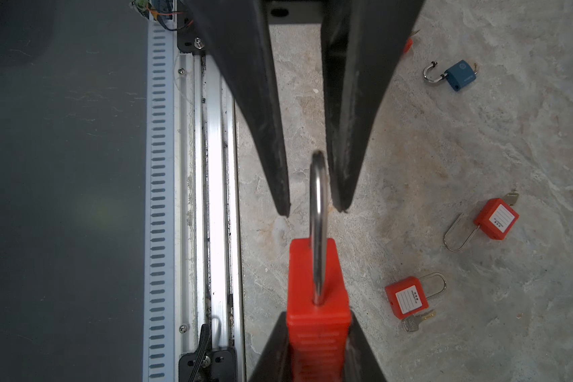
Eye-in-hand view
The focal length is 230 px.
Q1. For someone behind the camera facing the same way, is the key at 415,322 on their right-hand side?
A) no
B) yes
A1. B

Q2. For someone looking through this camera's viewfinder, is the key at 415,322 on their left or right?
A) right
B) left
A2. A

